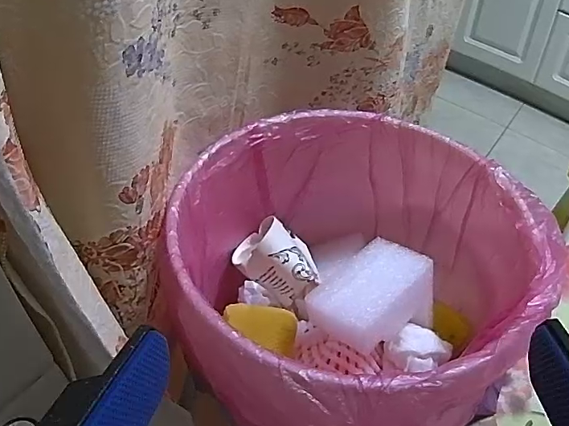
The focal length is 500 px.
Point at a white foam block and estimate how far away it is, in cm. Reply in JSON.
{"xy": [370, 292], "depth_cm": 32.3}
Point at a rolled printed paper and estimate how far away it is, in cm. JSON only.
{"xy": [274, 260], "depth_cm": 37.3}
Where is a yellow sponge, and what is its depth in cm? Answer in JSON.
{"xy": [262, 324], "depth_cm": 33.5}
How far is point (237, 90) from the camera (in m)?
0.36
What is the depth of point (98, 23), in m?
0.19
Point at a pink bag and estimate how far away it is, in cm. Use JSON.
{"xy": [270, 184], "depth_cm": 39.8}
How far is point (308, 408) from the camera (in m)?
0.22
